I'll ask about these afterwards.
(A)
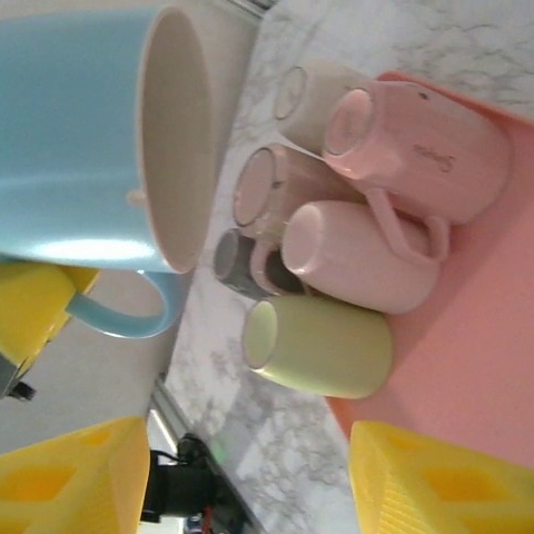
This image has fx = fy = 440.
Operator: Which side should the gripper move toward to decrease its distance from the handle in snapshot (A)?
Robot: right
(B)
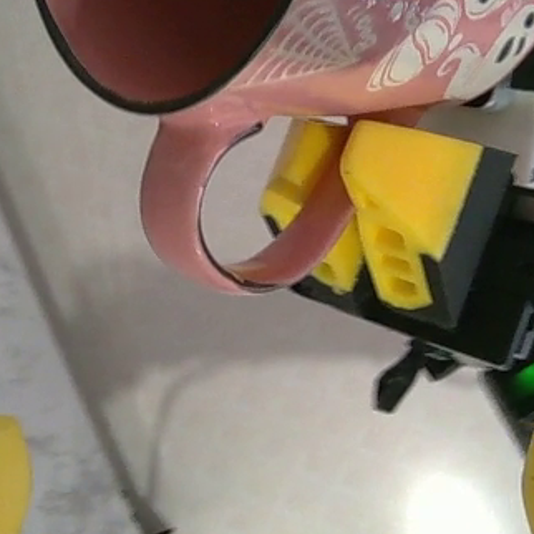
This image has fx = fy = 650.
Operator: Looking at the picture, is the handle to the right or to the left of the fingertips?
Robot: left
